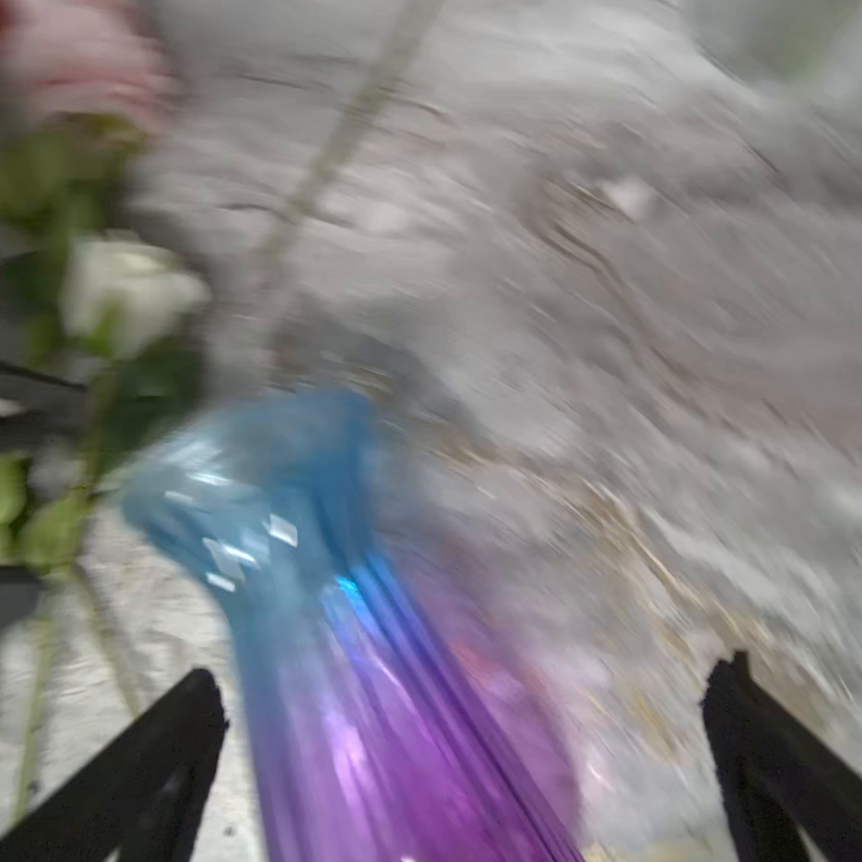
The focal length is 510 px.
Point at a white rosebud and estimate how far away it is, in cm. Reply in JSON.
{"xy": [126, 274], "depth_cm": 23.7}
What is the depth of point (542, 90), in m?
0.280
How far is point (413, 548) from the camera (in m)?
0.249
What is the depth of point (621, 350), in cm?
25.5
